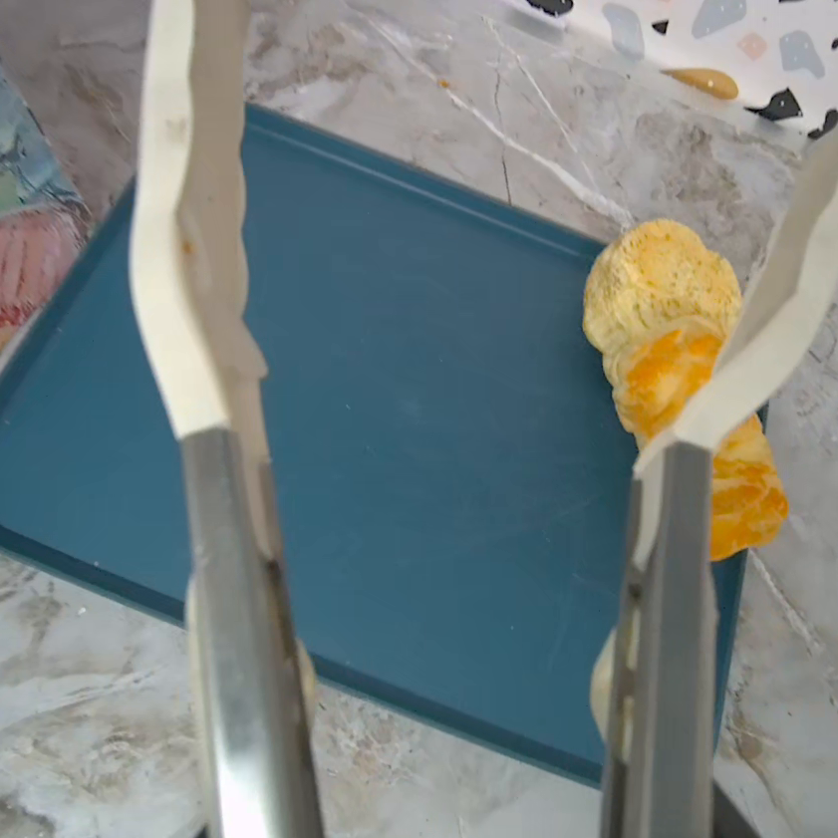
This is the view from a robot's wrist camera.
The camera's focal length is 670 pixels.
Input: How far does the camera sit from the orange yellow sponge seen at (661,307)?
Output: 348 mm
